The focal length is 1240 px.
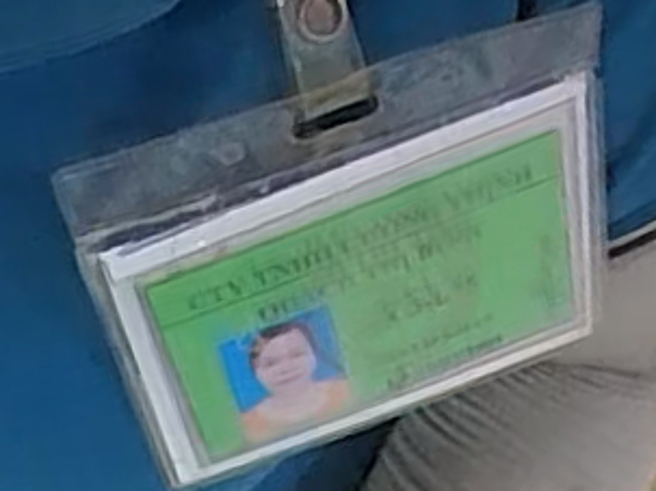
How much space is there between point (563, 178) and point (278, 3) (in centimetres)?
7.2

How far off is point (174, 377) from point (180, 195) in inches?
1.59

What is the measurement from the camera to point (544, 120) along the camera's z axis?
0.763 ft

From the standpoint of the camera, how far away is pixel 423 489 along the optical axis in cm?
36.1

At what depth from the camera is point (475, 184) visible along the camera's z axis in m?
0.233

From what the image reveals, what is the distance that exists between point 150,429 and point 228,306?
0.033m

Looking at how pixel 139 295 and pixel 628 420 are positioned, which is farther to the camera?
pixel 628 420

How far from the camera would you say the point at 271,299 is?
0.764ft

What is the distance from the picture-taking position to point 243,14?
0.666 ft

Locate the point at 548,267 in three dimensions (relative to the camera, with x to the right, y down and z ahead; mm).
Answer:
(45, 4, 254)

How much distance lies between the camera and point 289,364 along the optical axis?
0.798ft

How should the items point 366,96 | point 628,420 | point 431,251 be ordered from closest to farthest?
point 366,96 < point 431,251 < point 628,420

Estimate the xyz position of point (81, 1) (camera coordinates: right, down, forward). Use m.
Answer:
(-0.037, -0.037, 0.187)

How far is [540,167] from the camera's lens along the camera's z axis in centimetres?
23.6

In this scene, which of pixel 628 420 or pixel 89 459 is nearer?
pixel 89 459

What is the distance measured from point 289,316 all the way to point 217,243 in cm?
2.3

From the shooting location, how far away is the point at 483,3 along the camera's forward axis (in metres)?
0.212

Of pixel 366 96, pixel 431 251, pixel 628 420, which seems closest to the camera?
pixel 366 96

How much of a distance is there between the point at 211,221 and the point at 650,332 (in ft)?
0.576

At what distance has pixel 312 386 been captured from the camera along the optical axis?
24.9 cm

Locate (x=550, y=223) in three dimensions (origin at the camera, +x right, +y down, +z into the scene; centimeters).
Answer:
(4.4, -0.4, 24.5)

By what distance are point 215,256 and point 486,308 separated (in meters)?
0.062

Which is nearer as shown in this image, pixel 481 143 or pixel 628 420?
pixel 481 143
